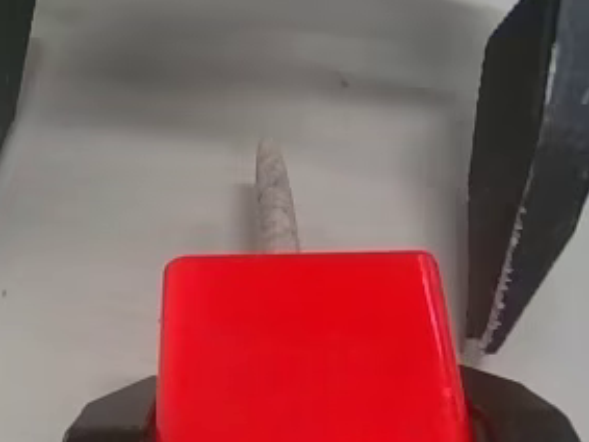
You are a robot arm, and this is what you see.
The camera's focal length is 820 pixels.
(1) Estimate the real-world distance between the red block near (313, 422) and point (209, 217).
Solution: about 2.3 inches
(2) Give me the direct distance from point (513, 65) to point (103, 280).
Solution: about 2.6 inches
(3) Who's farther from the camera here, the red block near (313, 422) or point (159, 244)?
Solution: point (159, 244)
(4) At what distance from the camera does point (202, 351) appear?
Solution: about 3.1 inches
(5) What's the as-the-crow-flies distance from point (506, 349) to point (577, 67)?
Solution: about 1.5 inches
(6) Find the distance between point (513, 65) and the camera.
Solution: about 4.8 inches
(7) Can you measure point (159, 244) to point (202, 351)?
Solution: about 1.8 inches
